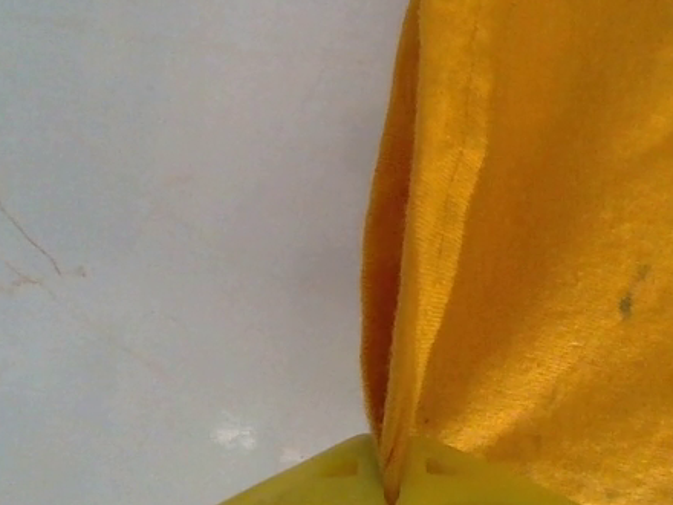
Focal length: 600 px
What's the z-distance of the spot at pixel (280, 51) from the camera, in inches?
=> The estimated depth of the spot at pixel (280, 51) from the camera is 5.0 inches.
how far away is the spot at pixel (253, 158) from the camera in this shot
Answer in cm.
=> The depth of the spot at pixel (253, 158) is 13.2 centimetres.
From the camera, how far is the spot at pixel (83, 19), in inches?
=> The distance from the camera to the spot at pixel (83, 19) is 5.1 inches.
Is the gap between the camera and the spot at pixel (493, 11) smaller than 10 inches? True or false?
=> true
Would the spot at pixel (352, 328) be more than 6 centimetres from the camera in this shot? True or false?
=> true
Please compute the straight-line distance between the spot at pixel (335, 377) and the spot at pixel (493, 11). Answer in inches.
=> The actual distance between the spot at pixel (335, 377) and the spot at pixel (493, 11) is close to 3.3 inches.
